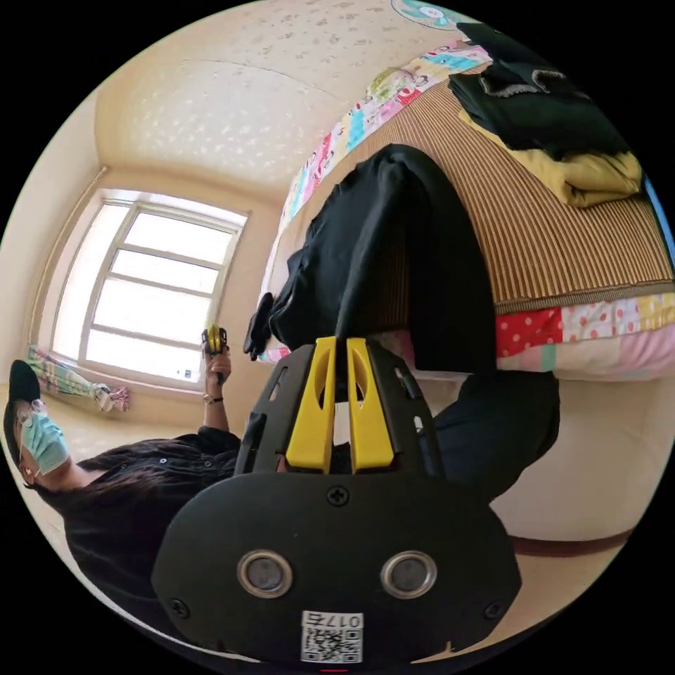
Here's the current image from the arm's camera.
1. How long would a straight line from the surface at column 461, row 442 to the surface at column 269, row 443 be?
203 mm
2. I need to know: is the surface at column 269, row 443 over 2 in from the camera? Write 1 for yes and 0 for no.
1
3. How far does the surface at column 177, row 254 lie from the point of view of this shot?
1216 mm
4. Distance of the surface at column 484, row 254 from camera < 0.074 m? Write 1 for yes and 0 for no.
0
